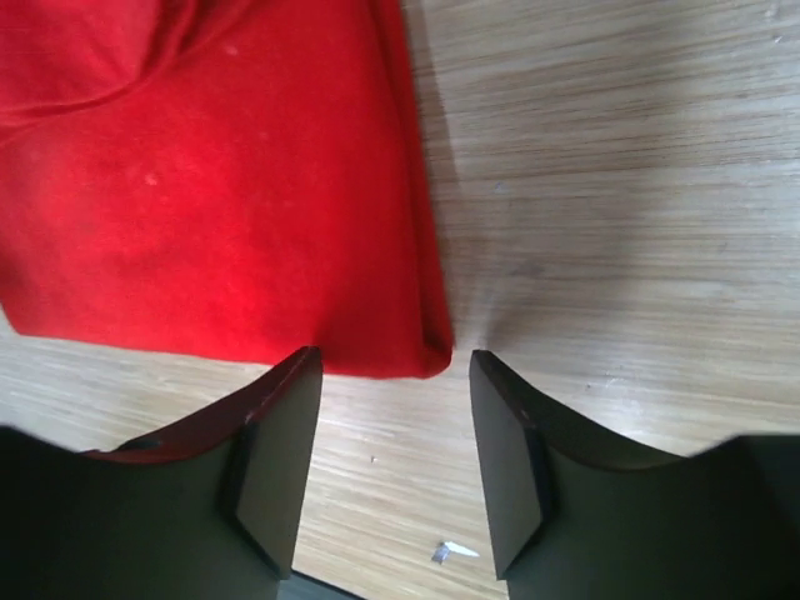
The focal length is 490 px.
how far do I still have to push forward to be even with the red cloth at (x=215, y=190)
The red cloth: 35 millimeters.
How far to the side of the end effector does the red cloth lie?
Something like 52 millimeters to the left.
